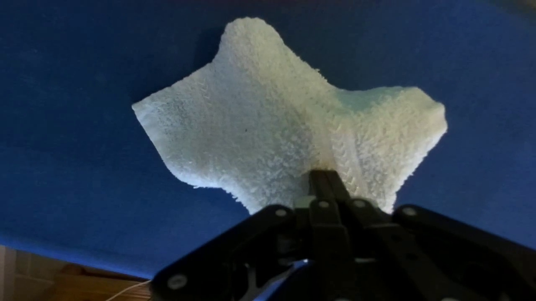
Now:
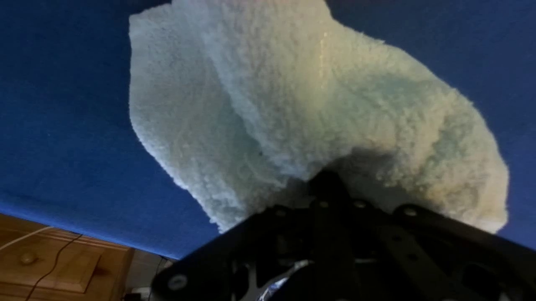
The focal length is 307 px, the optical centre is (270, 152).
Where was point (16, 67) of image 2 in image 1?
[96, 161]
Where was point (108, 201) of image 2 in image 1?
[165, 249]
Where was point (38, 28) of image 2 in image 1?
[108, 133]
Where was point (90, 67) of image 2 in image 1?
[142, 153]
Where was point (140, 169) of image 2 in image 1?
[185, 221]
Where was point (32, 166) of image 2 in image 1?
[110, 229]
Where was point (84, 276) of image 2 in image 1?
out of view
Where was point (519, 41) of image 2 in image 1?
[483, 64]
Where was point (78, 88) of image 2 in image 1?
[136, 168]
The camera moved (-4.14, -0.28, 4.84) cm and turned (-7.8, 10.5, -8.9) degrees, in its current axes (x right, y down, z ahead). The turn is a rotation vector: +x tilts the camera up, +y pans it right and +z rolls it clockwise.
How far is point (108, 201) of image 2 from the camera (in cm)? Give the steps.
Match in image 1: (165, 249)
Lens distortion: small
Without the rotation = (165, 249) rotated by (7.8, -10.5, 8.9) degrees = (90, 188)
Disparity in x = 90 - 108 = -18 px
Pixels from centre = 90 - 270 = -180 px
Depth = (focal length * move right - pixels from centre * move ahead) / disparity = (307 * (-4.14) - (-180) * 4.84) / (-18) = (-1270.98 - (-871.2)) / (-18) = -399.78 / (-18) = 22.2 cm
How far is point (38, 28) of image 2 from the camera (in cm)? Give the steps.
Match in image 1: (108, 133)
Lens distortion: small
Without the rotation = (108, 133) rotated by (7.8, -10.5, 8.9) degrees = (31, 51)
Disparity in y = 51 - 28 = 23 px
Pixels from centre = 51 - 152 = -101 px
Depth = (focal length * move down - pixels from centre * move ahead) / disparity = (307 * (-0.28) - (-101) * 4.84) / 23 = (-85.96 - (-488.84)) / 23 = 402.88 / 23 = 17.5 cm
